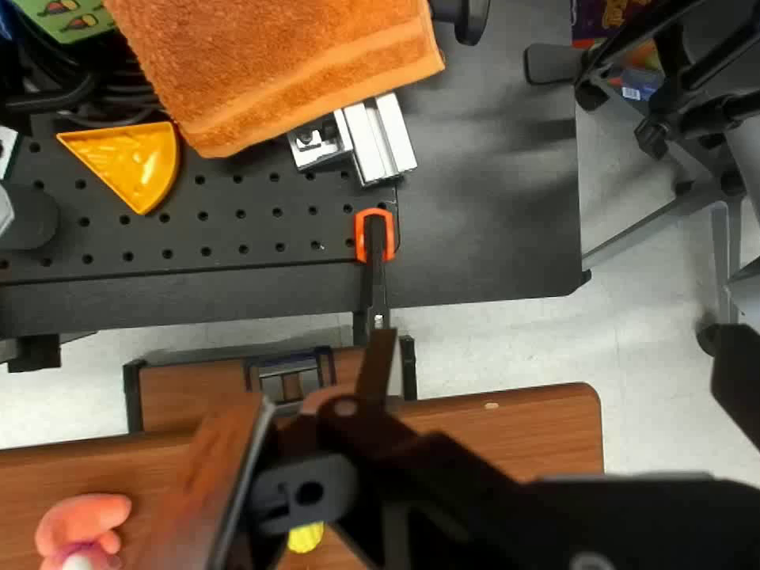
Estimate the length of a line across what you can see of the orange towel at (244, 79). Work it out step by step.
Real span ≈ 17.1 cm
Opposite edges: (146, 79), (423, 79)
Span in pixels = 423 - 146 = 277 px
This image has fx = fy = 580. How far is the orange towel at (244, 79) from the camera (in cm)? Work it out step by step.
Distance = focal length · real span / span in pixels = 580 · 17.1 / 277 = 35.8 cm
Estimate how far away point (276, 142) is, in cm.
43.5
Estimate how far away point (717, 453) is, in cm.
140.1
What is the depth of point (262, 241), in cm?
43.4
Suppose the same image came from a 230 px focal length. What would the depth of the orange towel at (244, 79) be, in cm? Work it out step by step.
Distance = focal length · real span / span in pixels = 230 · 17.1 / 277 = 14.2 cm
